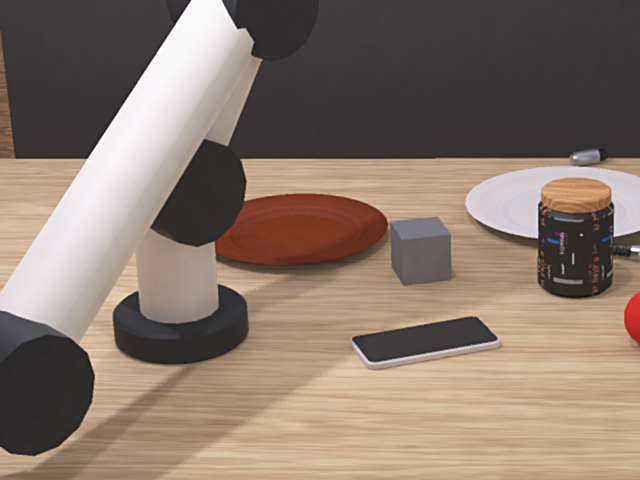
the cube seen at (420, 250) depth estimate: 1.94m
the plug seen at (588, 157) depth estimate: 2.28m
the phone seen at (424, 342) depth estimate: 1.80m
the spot at (109, 397) depth estimate: 1.73m
